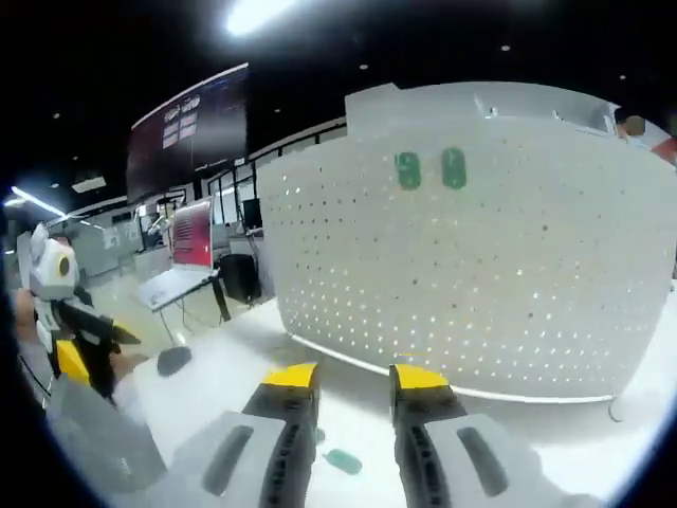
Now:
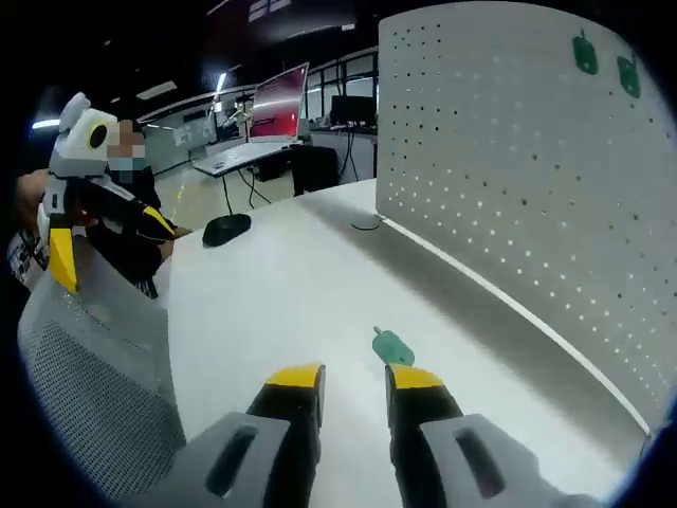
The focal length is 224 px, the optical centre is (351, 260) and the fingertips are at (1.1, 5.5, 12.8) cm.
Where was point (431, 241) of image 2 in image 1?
[333, 346]
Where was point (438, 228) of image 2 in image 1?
[339, 330]
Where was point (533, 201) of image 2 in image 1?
[403, 295]
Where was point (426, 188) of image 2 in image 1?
[322, 302]
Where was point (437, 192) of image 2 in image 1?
[330, 303]
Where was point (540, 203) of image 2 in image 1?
[409, 295]
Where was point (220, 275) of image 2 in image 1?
[180, 399]
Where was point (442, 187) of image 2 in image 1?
[333, 299]
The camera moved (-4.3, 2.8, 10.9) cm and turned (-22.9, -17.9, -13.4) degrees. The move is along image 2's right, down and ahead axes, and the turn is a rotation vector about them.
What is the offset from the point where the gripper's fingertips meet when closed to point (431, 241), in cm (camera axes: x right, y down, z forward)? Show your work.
In image 1: (333, 346)
Lens distortion: too large to triangulate
Depth by eye ≈ 32.2 cm
Right of the camera ≈ 11.9 cm
Down from the camera ≈ -2.8 cm
From the fingertips = (right, down, depth) - fingertips = (11.9, -2.8, 32.2) - (1.1, 5.5, 12.8) = (10.8, -8.3, 19.4) cm
Would closing now pinch that exact spot? no
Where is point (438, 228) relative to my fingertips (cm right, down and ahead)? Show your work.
In image 1: (339, 330)
Lens distortion: too large to triangulate
Depth by eye ≈ 30.0 cm
Right of the camera ≈ 12.3 cm
Down from the camera ≈ -4.6 cm
From the fingertips = (right, down, depth) - fingertips = (12.3, -4.6, 30.0) - (1.1, 5.5, 12.8) = (11.2, -10.1, 17.2) cm
Would closing now pinch that exact spot? no
